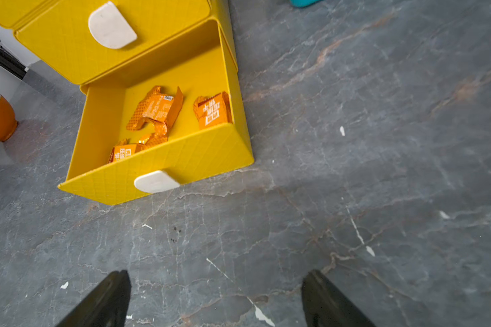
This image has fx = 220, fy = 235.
sideways + vertical offset from gripper axis to the top white tab handle at pixel (111, 29)

Left 9.9cm / up 9.1cm.

What's the distance to the top white tab handle at pixel (111, 29) from the camera position?

20.9cm.

